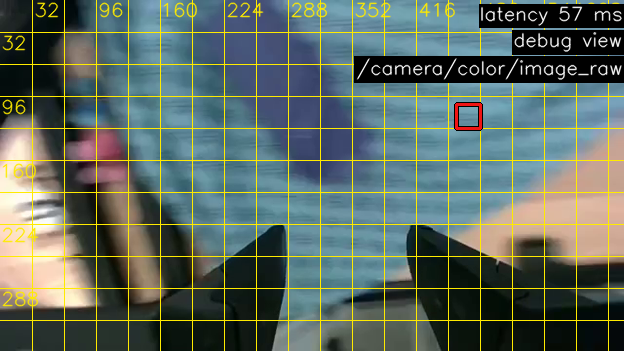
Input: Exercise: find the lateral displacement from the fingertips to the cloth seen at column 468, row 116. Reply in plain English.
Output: Approximately 7.9 cm to the right.
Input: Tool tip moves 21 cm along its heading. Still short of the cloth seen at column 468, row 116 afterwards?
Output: No.
